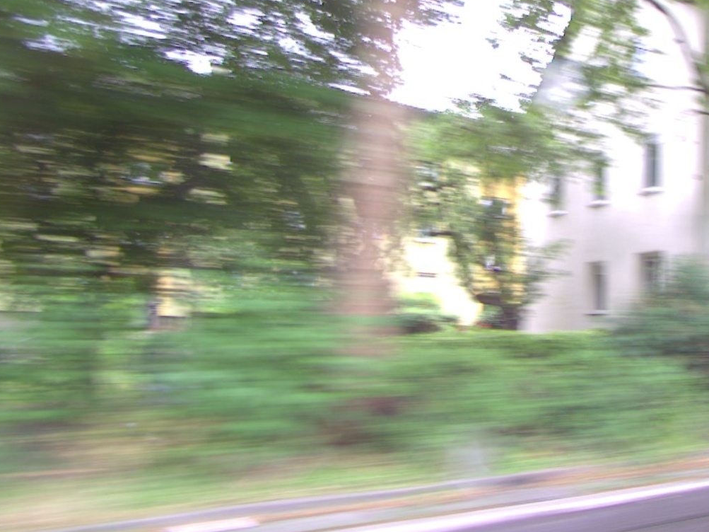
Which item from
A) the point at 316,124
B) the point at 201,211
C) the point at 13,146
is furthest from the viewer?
the point at 13,146

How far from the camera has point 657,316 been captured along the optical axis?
25.4ft

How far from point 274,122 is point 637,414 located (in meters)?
4.89

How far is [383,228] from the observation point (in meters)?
6.30

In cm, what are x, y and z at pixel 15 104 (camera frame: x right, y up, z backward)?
(-385, 178, -910)

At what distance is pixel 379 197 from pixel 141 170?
7.91m

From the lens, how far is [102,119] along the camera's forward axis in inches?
433

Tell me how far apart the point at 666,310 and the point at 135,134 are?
7849mm

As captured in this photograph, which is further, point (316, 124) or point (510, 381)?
point (316, 124)

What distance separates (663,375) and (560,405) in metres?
1.24

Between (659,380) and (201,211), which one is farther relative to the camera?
(201,211)

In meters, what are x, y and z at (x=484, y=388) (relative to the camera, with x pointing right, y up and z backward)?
(1.14, -1.03, -5.98)

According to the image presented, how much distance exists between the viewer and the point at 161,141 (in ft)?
41.1

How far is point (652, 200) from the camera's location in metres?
17.7

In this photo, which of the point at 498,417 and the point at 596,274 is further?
the point at 596,274

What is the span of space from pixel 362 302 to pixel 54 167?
6.90 meters

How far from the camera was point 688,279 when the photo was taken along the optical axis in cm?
784

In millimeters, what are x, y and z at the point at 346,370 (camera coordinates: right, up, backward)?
(-52, -787, -5546)

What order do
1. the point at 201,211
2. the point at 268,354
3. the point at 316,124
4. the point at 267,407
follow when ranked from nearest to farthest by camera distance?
the point at 267,407, the point at 268,354, the point at 316,124, the point at 201,211

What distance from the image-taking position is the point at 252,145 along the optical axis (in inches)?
451

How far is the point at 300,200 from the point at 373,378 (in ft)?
22.8

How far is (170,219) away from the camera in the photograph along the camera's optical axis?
35.2 feet

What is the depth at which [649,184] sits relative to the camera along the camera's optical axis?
708 inches
